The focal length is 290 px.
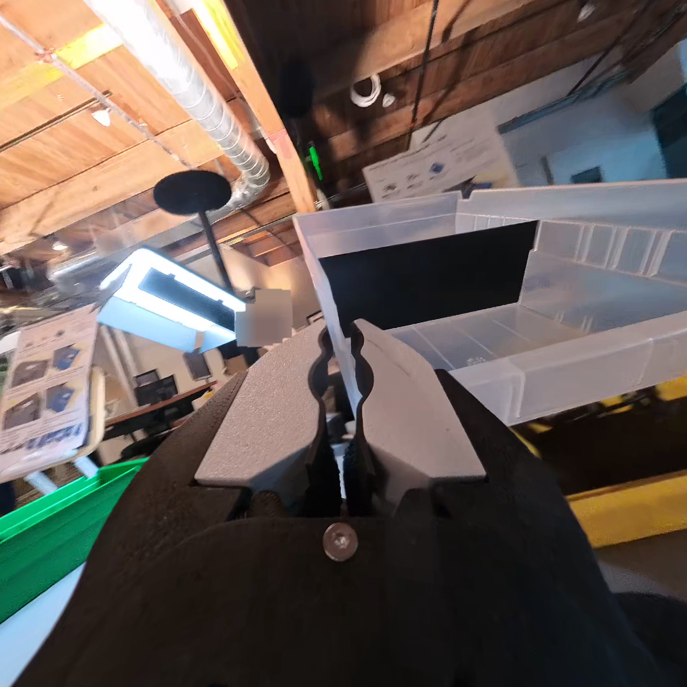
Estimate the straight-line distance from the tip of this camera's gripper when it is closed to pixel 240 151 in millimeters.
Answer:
2976

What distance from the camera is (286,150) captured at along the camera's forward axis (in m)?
2.760

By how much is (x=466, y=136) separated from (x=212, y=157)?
320.4 centimetres

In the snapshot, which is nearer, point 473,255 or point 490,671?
point 490,671

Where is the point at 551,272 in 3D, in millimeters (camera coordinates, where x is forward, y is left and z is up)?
(234, -169, 57)

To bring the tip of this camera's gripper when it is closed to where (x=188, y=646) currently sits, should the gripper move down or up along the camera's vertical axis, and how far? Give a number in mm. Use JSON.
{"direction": "down", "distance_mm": 51}

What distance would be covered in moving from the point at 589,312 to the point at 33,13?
3166 mm

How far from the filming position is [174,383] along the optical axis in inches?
124.53

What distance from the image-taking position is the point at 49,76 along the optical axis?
1.852 metres

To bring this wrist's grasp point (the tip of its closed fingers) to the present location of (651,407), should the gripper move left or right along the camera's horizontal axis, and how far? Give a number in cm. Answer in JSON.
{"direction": "right", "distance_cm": 30.9}

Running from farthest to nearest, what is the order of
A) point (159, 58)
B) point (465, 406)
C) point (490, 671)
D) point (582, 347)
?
point (159, 58) > point (582, 347) > point (465, 406) > point (490, 671)

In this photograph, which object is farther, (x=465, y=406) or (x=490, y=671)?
(x=465, y=406)

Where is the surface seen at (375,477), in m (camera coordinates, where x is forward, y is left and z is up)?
(0.072, -0.008, -0.033)

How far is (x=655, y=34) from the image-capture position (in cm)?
356.4

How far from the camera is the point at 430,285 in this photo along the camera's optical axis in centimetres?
24.5

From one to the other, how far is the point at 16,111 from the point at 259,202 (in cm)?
251.6

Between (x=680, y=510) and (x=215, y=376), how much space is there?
4.330m

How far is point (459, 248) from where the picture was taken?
0.235m

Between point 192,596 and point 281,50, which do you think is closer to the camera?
point 192,596

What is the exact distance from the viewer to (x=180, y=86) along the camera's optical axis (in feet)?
5.697

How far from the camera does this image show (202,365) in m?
2.933

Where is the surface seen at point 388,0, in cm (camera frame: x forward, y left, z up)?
(245.9, -38.6, 292.6)

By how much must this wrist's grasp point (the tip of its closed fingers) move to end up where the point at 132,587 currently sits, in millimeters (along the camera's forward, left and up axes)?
(-99, 32, -47)

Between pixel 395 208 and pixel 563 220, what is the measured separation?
0.173 metres

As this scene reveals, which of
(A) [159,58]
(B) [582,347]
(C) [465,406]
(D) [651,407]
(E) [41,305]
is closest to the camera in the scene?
(C) [465,406]

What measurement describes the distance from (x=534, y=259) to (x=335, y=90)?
345.8cm

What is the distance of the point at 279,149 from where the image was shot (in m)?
2.777
